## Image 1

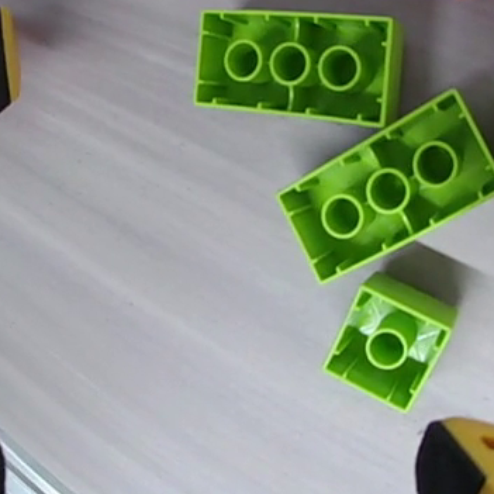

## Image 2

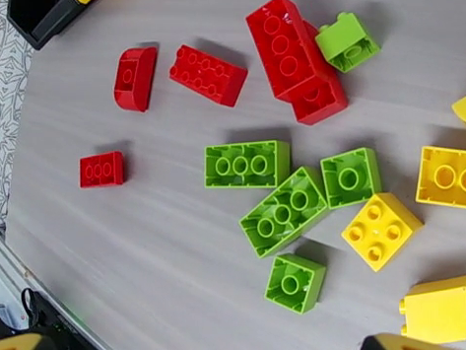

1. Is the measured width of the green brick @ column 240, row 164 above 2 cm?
Yes.
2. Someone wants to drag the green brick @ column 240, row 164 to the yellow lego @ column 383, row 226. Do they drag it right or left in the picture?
right
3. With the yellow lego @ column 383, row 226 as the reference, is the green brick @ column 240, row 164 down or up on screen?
up
